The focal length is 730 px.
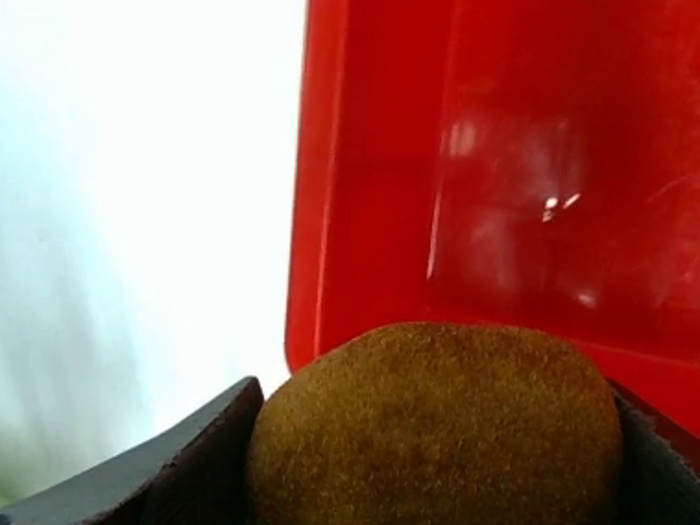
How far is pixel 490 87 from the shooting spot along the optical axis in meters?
0.256

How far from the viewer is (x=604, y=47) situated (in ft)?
0.781

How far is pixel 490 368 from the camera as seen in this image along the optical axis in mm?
116

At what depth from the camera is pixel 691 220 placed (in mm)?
236

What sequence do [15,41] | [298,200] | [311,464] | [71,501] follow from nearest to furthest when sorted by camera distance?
[71,501], [311,464], [298,200], [15,41]

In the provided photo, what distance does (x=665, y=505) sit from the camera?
0.304 ft

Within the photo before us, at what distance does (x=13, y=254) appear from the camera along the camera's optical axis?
14.64 inches

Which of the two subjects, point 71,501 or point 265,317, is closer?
point 71,501

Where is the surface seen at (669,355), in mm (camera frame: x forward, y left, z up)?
(245, -114, -33)

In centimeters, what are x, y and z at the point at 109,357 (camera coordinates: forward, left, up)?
(35.9, 11.5, -4.6)

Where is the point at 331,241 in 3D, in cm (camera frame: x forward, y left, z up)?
(22.7, 0.5, 0.6)

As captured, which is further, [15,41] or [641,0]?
[15,41]

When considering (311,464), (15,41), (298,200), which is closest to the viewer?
(311,464)

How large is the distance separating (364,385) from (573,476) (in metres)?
0.036

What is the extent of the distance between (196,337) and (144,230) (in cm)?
5.3

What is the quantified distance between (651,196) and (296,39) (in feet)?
0.478

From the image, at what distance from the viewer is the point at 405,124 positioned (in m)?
0.246

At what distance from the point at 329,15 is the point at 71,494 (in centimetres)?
15.4

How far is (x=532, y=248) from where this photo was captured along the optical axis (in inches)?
10.25

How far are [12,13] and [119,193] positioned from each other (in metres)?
0.091

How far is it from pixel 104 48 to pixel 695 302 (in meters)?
0.261

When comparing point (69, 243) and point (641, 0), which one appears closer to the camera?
point (641, 0)

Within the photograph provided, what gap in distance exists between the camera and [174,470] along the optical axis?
0.311 feet
